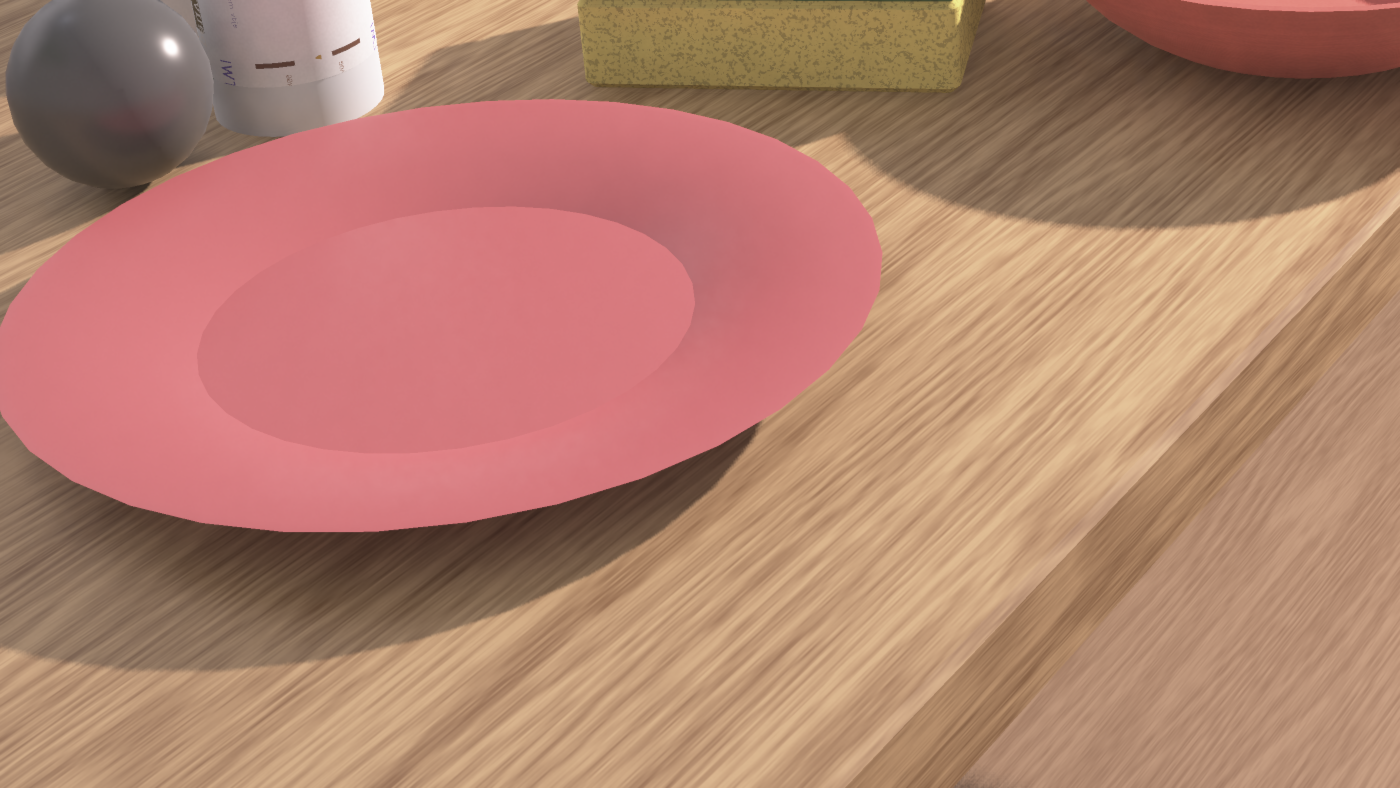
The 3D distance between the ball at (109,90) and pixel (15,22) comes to 17.5 cm.
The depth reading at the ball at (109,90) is 55.6 cm.
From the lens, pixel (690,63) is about 61.2 cm away.
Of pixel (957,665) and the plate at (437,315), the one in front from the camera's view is pixel (957,665).
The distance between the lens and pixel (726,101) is 60.8 cm.
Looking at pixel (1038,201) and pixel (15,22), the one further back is pixel (15,22).
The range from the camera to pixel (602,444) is 43.8 cm.
